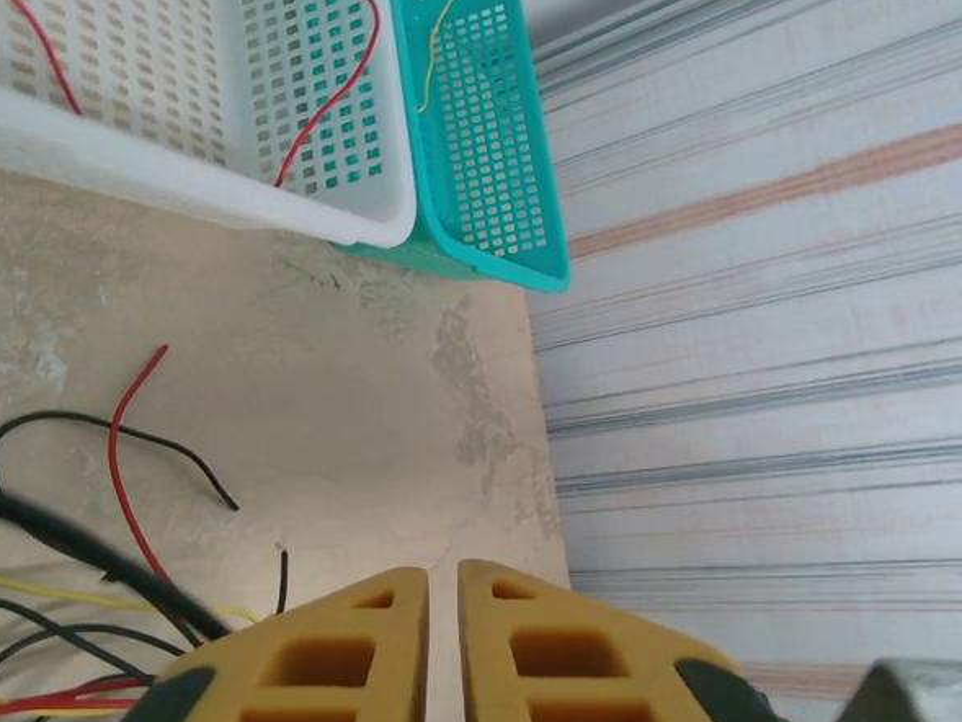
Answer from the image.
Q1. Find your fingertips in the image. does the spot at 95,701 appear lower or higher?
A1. lower

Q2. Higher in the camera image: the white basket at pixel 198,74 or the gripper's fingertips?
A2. the white basket at pixel 198,74

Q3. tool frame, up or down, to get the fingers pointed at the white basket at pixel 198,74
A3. up

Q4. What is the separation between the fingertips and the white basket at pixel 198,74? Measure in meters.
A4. 0.38 m

